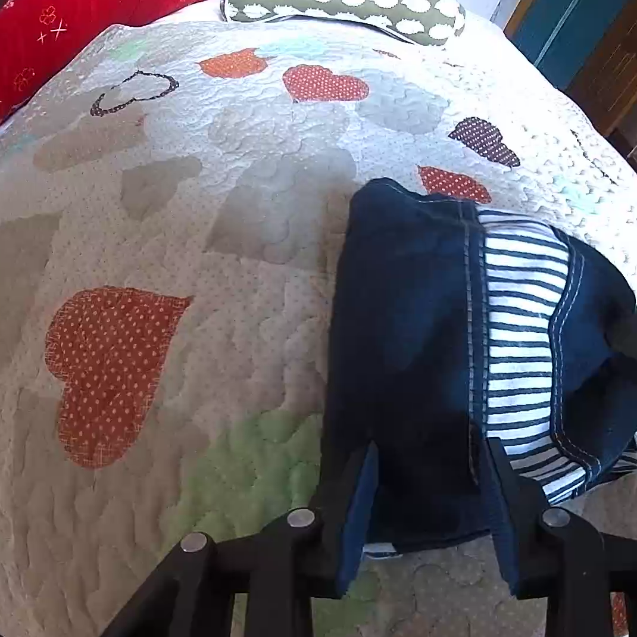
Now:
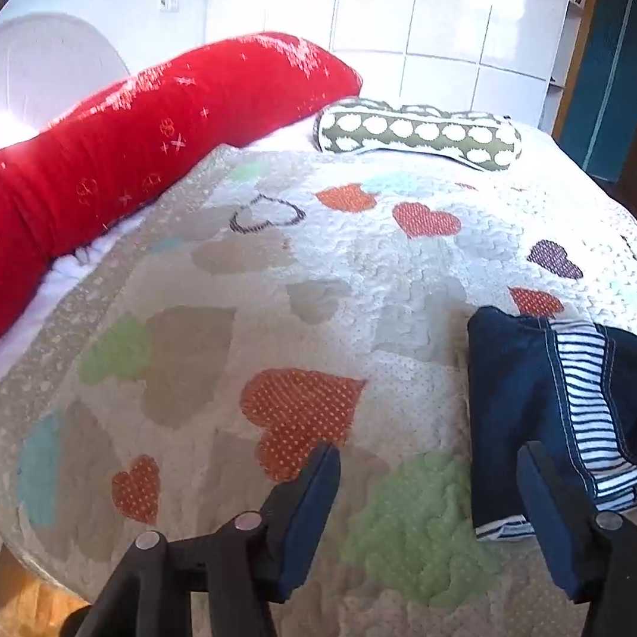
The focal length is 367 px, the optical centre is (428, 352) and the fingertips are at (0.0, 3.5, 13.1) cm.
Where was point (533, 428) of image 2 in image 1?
[431, 378]
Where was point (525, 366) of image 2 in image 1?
[423, 279]
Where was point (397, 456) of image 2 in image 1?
[221, 421]
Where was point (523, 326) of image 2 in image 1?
[432, 214]
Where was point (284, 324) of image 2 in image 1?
[107, 224]
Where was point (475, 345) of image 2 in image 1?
[352, 236]
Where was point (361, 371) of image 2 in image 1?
[187, 283]
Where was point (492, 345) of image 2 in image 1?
[379, 239]
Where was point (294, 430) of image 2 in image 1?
[96, 382]
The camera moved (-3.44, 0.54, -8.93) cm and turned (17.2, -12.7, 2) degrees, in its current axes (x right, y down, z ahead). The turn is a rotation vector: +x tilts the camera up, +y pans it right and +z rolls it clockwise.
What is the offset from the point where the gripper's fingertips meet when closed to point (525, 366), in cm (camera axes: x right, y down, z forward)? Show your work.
Match in image 1: (423, 279)
Lens distortion: small
With the camera's turn undone = (423, 279) rotated by (-17.2, 12.7, -2) degrees = (505, 389)
Shift in y = 389 − 366 = 23 px
Pixels from centre = 389 − 352 = 37 px
Depth = (focal length × move down − pixels from centre × move ahead) / shift = (367 × 0.54 − 37 × (-8.93)) / 23 = (198.18 − (-330.41)) / 23 = 528.59 / 23 = 23.0 cm
Right of the camera ≈ 6.3 cm
Down from the camera ≈ 0.9 cm
Offset = (right, down, depth) − fingertips = (6.3, 0.9, 23.0) − (0.0, 3.5, 13.1) = (6.3, -2.6, 9.9) cm
Between the fingers? no
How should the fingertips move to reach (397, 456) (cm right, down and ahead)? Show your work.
Match in image 1: (221, 421)
Lens distortion: too large to triangulate
Depth by eye ≈ 22.0 cm
Right of the camera ≈ -1.9 cm
Down from the camera ≈ 6.5 cm
Offset = (right, down, depth) − fingertips = (-1.9, 6.5, 22.0) − (0.0, 3.5, 13.1) = (-1.9, 3.0, 8.9) cm
Between the fingers? no
